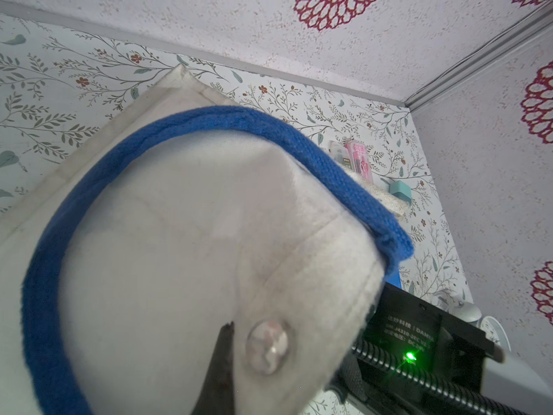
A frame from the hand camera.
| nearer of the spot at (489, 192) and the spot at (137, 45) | the spot at (137, 45) |
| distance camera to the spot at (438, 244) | 61 cm |
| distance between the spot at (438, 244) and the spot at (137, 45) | 73 cm |
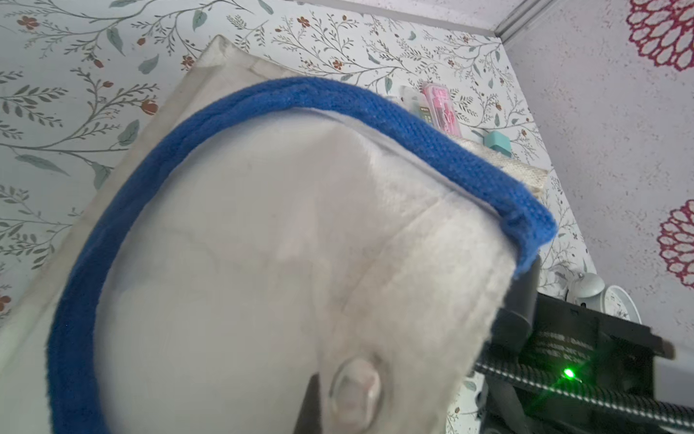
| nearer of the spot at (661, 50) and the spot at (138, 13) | the spot at (138, 13) |
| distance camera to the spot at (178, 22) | 37 cm |
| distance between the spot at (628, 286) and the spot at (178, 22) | 88 cm |
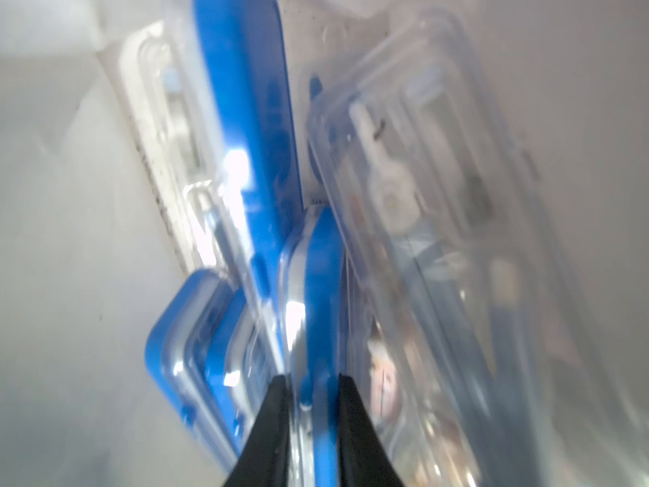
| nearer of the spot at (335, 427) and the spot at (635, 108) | the spot at (635, 108) |
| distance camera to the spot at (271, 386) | 9 cm |
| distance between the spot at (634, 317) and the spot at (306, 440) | 9 cm |
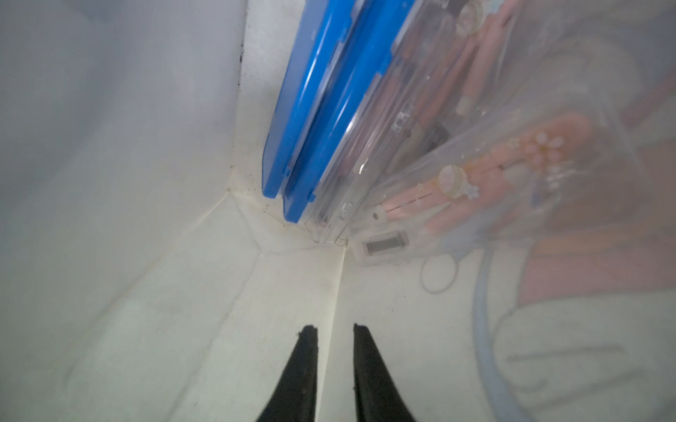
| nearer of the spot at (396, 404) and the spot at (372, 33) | the spot at (396, 404) |
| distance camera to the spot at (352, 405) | 16 cm |
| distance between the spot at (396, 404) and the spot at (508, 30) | 16 cm |
